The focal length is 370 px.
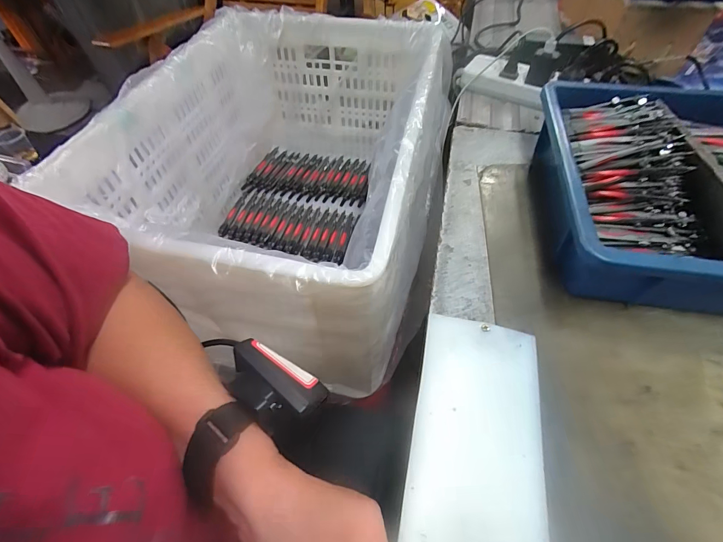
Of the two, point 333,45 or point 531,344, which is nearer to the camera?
point 531,344

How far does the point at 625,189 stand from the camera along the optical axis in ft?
1.25

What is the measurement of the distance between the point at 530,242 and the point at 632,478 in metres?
0.22

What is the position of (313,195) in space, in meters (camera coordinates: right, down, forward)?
(-0.087, -0.139, 0.663)

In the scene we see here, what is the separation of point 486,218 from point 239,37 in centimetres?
49.3

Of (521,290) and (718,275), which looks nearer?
(718,275)

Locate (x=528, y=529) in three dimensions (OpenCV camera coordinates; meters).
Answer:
(0.110, 0.170, 0.245)

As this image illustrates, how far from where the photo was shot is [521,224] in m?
0.41

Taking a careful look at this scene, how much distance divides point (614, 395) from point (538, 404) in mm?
66

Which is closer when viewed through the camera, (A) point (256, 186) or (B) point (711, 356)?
(B) point (711, 356)

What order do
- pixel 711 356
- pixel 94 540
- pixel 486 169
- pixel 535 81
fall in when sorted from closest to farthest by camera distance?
1. pixel 94 540
2. pixel 711 356
3. pixel 486 169
4. pixel 535 81

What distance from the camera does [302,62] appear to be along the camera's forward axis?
2.012 feet

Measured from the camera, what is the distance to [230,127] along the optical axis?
0.59m

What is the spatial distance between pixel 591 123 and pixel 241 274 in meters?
0.42

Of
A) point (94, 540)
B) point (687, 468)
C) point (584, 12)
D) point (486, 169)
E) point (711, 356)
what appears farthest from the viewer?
point (584, 12)

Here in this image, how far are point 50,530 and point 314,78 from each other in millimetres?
657

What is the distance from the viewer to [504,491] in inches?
10.05

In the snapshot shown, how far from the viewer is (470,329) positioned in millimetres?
328

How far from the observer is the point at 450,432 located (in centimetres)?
27.9

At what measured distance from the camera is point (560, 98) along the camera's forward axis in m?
0.44

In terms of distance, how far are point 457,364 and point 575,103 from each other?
36.1cm

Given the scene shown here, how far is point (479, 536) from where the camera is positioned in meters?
0.24

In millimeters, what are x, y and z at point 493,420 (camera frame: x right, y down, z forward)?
(101, 114, 284)
